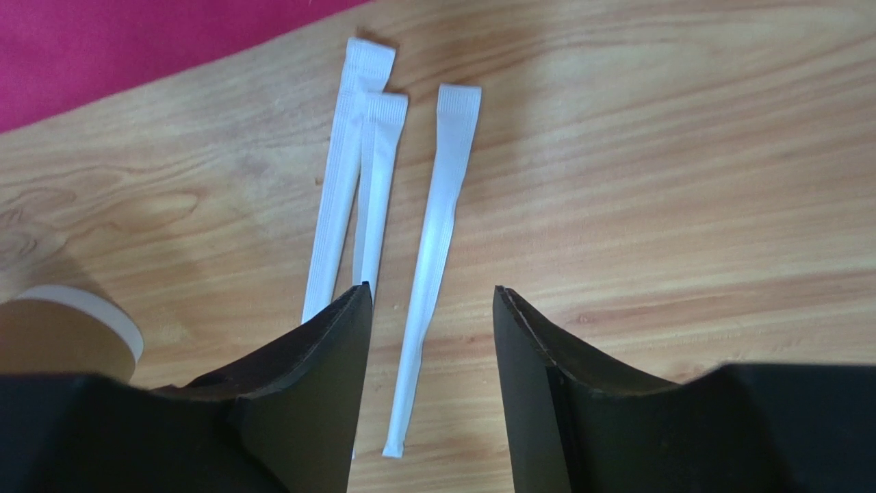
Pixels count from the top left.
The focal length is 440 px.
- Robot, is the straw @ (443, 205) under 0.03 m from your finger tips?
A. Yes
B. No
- B
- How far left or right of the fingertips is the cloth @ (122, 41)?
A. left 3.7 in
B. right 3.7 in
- A
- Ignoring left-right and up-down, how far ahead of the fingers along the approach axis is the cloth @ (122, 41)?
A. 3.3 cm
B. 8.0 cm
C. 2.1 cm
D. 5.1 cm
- D
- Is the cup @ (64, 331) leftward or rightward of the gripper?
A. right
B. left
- B
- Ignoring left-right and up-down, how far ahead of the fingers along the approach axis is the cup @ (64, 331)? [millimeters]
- 15 mm.
